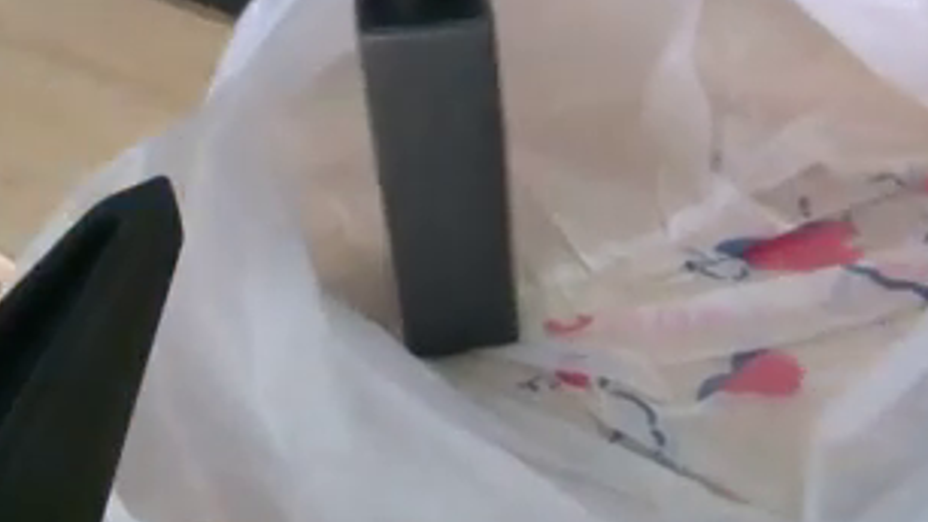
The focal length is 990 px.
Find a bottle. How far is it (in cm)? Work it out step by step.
Pixel: (435, 95)
Edge pixels: (367, 101), (497, 87)
Apparent size = sqrt((497 - 367)^2 + (101 - 87)^2) = 131 px
Real size: about 3.4 cm
Depth = focal length * real size / apparent size = 990 * 3.4 / 131 = 25.7 cm
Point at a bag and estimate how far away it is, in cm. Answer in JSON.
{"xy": [899, 456], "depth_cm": 21.1}
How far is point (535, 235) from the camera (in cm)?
34.3
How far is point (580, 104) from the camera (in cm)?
40.2
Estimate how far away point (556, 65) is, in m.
0.39
